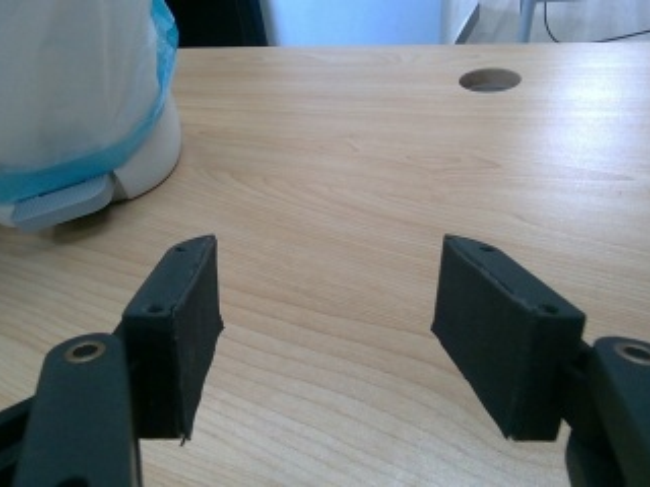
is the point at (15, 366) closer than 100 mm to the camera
no
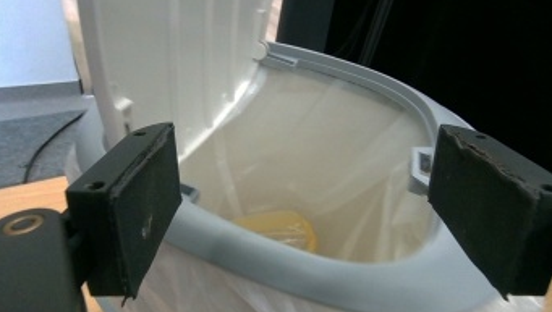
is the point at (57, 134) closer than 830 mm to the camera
no
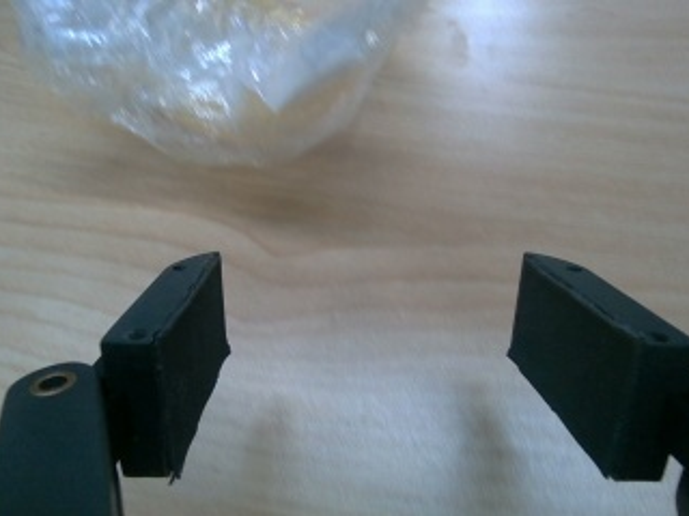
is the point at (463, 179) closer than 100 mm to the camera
no
